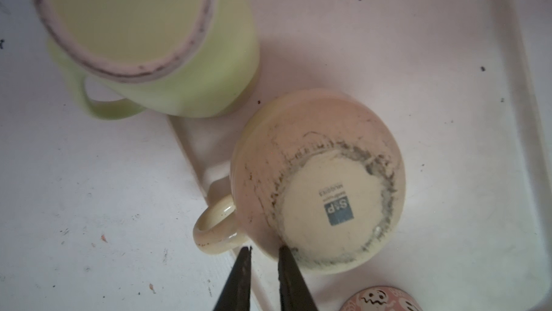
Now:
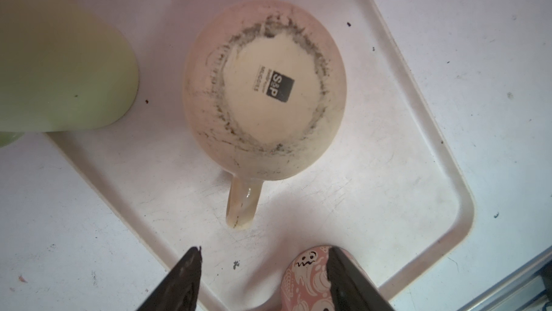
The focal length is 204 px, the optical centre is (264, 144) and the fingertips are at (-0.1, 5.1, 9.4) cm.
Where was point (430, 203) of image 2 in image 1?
[517, 276]
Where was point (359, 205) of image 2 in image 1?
[440, 256]
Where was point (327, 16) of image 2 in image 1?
[460, 57]
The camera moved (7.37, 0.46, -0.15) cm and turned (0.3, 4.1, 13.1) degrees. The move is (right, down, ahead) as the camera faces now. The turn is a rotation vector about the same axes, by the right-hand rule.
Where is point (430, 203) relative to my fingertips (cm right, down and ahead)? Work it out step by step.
Same point in image 1: (517, 276)
Lens distortion: small
Corrected for the turn = (517, 276) rotated by (-0.3, -4.1, -13.1) degrees = (504, 212)
Parallax in x = 504 - 430 = 74 px
Pixels from centre = 504 - 264 = 240 px
Depth = (focal length * move right - pixels from centre * move ahead) / parallax = (204 * 7.37 - 240 * (-0.15)) / 74 = (1503.48 - (-36)) / 74 = 1539.48 / 74 = 20.8 cm
Right of the camera ≈ 16.9 cm
Down from the camera ≈ 5.7 cm
Offset = (right, down, depth) - fingertips = (16.9, 5.7, 20.8) - (-0.1, 5.1, 9.4) = (17.0, 0.6, 11.4) cm
Is that point where the fingertips would close? no
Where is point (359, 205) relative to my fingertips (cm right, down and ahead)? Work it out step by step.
Same point in image 1: (440, 256)
Lens distortion: small
Corrected for the turn = (440, 256) rotated by (-0.3, -4.1, -13.1) degrees = (436, 212)
Parallax in x = 436 - 359 = 77 px
Pixels from centre = 436 - 264 = 172 px
Depth = (focal length * move right - pixels from centre * move ahead) / parallax = (204 * 7.37 - 172 * (-0.15)) / 77 = (1503.48 - (-25.8)) / 77 = 1529.28 / 77 = 19.9 cm
Right of the camera ≈ 9.3 cm
Down from the camera ≈ 5.6 cm
Offset = (right, down, depth) - fingertips = (9.3, 5.6, 19.9) - (-0.1, 5.1, 9.4) = (9.4, 0.5, 10.5) cm
Is that point where the fingertips would close? no
